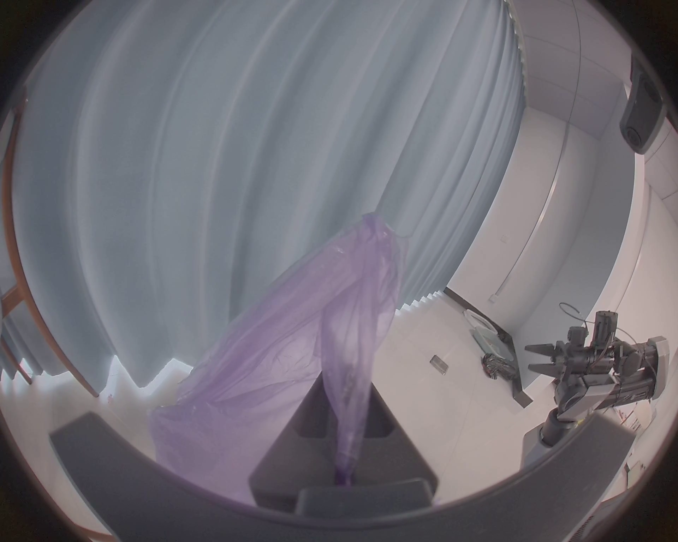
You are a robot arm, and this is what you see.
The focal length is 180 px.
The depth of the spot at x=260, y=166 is 0.30m.
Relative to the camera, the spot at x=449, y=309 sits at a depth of 1.69m.
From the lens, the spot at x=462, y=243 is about 1.49m away.
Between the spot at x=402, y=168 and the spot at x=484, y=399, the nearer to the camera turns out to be the spot at x=402, y=168.
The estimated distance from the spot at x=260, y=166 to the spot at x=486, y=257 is 2.27m.
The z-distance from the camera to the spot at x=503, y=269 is 1.60m.
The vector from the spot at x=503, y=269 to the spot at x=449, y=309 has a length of 0.80m.
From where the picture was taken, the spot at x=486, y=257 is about 1.70m away.
